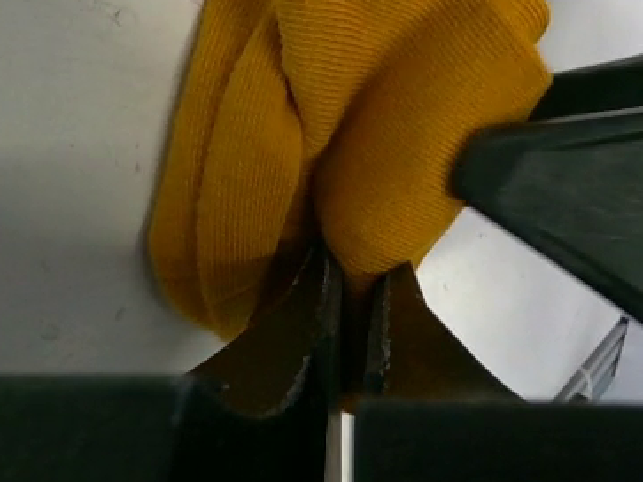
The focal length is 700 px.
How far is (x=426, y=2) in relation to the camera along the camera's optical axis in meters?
0.12

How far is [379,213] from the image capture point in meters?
0.12

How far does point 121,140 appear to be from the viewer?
4.82 inches

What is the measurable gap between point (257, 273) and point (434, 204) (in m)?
0.04

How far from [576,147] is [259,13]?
0.06 metres

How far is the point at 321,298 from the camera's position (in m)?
0.11

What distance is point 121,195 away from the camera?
0.415 ft

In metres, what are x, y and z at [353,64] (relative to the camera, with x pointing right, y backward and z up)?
(0.006, -0.119, 0.031)

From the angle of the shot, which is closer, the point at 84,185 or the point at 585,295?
the point at 84,185

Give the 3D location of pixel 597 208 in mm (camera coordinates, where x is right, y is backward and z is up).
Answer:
(48, -117, 6)

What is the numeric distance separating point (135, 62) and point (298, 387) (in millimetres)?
69

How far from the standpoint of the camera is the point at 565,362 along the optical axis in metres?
0.52

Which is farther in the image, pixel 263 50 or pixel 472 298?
pixel 472 298

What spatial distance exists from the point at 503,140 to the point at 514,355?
0.30 meters

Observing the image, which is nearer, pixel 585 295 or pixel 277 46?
pixel 277 46

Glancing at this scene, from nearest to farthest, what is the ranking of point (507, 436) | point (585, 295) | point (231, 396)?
point (507, 436) → point (231, 396) → point (585, 295)

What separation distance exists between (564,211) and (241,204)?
0.190 ft

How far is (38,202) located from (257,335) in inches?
1.75

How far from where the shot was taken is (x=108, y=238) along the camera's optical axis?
12.8cm

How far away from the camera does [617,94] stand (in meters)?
0.17

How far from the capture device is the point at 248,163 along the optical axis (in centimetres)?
12.7

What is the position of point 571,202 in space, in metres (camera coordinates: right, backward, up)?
(0.044, -0.117, 0.007)

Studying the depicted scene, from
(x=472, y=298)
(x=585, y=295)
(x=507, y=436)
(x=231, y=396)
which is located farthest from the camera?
(x=585, y=295)
